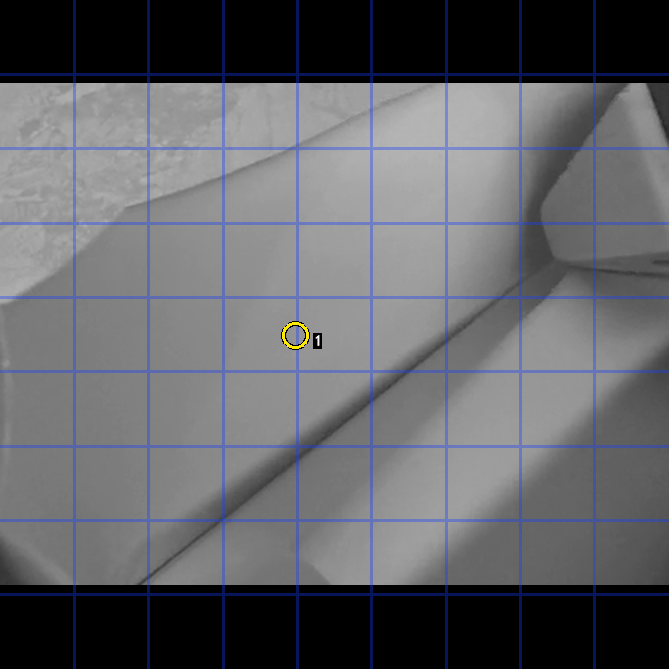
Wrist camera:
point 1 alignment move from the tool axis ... left by 1.7 cm; up by 1.7 cm
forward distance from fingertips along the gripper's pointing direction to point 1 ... 1.3 cm
